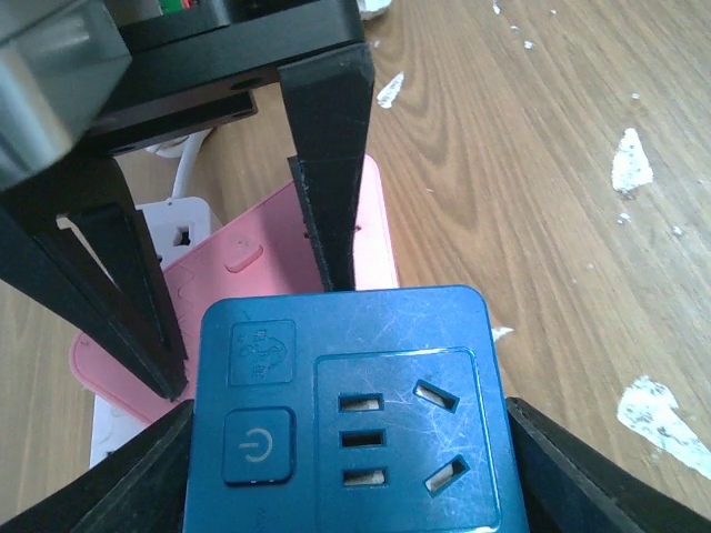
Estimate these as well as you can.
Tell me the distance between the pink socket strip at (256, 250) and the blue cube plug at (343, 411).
I'd say 8.3 cm.
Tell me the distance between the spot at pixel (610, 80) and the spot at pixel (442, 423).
I'd say 17.9 cm.
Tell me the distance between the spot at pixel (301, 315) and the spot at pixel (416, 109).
I'd say 16.2 cm.
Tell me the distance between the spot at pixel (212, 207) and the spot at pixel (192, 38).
I'd say 17.1 cm.
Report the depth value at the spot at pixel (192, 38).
8.1 cm from the camera.
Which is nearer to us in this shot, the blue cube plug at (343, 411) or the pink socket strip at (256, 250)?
The blue cube plug is nearer.
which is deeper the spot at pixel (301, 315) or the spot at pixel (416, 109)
The more distant is the spot at pixel (416, 109).
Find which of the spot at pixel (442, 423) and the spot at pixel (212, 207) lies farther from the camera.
Probably the spot at pixel (212, 207).
